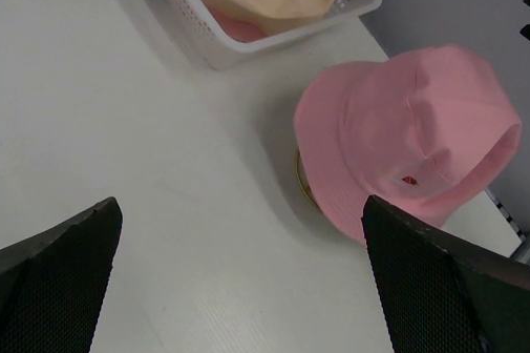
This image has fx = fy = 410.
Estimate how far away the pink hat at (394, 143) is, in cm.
43.2
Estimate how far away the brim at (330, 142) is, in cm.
51.6
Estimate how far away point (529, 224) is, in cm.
77.7
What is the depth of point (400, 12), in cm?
81.8
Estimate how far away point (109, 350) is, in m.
0.413
